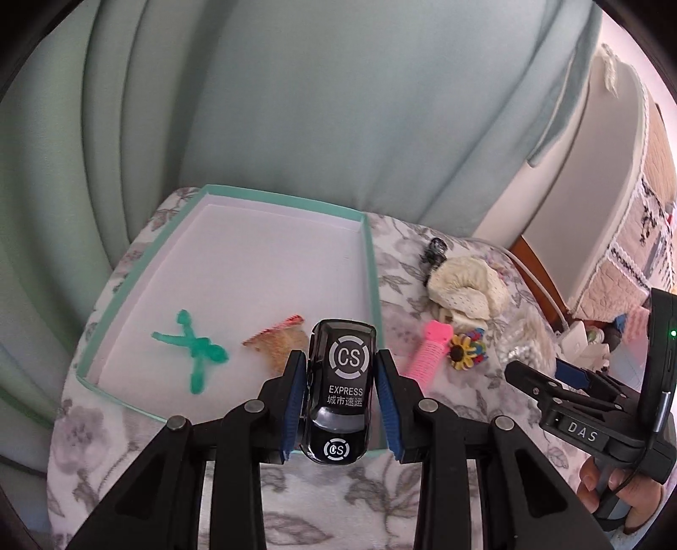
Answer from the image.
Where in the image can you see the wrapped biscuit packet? <279, 343>
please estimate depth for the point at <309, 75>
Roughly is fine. The point at <309, 75> sits about 226 millimetres away.
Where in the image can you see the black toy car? <340, 389>
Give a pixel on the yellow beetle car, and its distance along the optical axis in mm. I don't see the yellow beetle car anywhere in the frame.
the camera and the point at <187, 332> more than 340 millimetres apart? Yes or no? no
